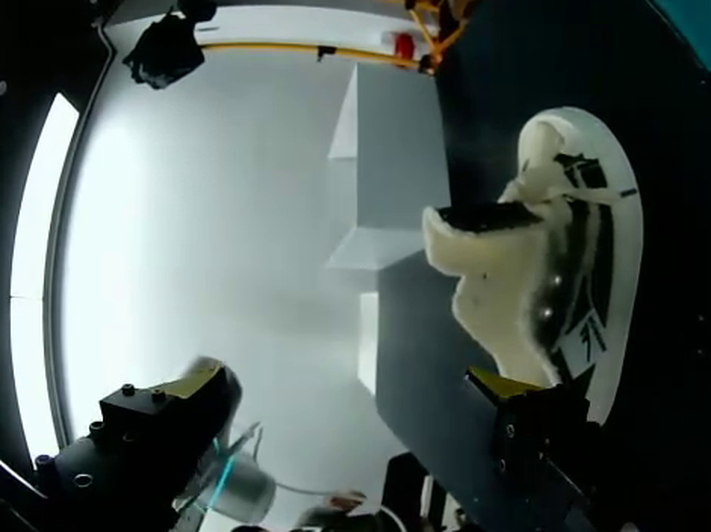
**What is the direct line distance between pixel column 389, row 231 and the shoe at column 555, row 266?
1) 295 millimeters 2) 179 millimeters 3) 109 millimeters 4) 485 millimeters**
1

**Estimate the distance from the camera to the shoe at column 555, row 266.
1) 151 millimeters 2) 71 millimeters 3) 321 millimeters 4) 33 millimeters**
1

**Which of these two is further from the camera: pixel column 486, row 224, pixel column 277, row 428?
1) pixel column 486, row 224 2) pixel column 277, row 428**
2

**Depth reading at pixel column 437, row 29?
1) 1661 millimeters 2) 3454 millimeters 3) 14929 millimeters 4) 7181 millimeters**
1

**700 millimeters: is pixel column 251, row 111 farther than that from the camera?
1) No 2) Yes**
2

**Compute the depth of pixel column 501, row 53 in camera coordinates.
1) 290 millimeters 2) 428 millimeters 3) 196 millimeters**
1

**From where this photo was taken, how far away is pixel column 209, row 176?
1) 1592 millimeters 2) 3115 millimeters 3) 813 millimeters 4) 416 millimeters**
1

